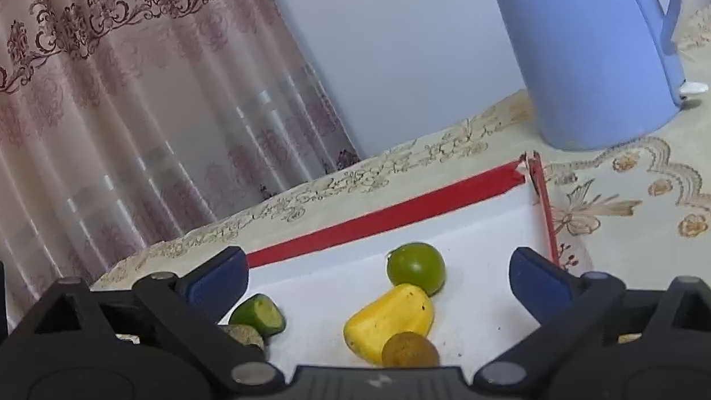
Query: Need to know how long the green tomato is before moving on.
Result: 3.7cm
Query: What's the depth of the brown fruit at column 406, row 348 in this frame?
Result: 18.2cm
Query: Please report the distance between the lens and the green tomato.
Result: 24.1cm
Query: How far apart, point to point, are the brown fruit at column 406, row 348 and the green tomato at column 415, row 263?
Result: 6.5cm
